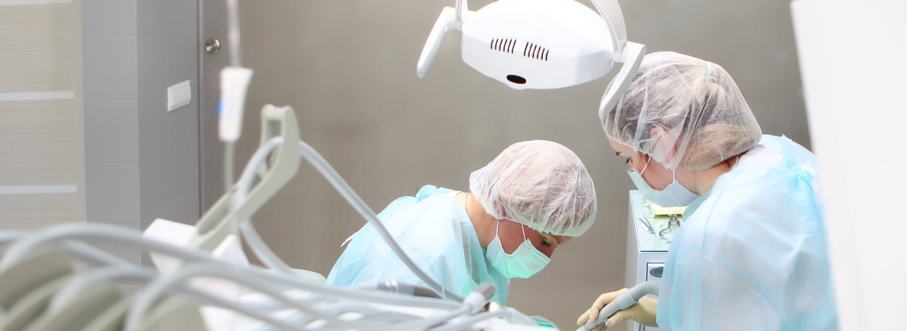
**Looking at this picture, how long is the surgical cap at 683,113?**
29 cm.

